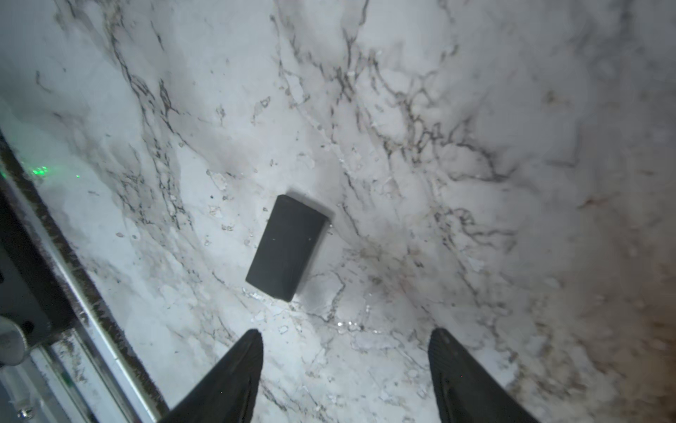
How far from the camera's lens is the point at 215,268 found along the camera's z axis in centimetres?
12.9

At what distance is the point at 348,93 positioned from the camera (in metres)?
0.108

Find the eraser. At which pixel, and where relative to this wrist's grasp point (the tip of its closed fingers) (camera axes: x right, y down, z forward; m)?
(287,247), offset (-0.025, -0.034, 0.017)

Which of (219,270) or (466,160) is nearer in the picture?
(466,160)

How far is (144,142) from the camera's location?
0.125m

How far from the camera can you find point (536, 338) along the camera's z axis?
11.1cm

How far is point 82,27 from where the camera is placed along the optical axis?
0.121m

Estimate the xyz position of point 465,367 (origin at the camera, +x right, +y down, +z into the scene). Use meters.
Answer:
(0.039, 0.046, 0.074)

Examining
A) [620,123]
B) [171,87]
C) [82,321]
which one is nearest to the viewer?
[620,123]

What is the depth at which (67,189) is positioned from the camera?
0.136 metres

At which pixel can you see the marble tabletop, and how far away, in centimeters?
[475,109], 10.2 centimeters

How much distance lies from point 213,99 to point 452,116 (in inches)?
4.45

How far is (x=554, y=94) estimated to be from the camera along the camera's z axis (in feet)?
0.320

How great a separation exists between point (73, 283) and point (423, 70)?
0.221 metres

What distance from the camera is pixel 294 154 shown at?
115mm

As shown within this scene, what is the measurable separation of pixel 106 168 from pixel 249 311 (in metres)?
0.108

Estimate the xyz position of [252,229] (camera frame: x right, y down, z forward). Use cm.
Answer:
(-4.5, 1.0, 12.3)

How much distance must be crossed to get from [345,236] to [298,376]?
0.079 metres

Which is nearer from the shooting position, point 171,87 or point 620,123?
point 620,123
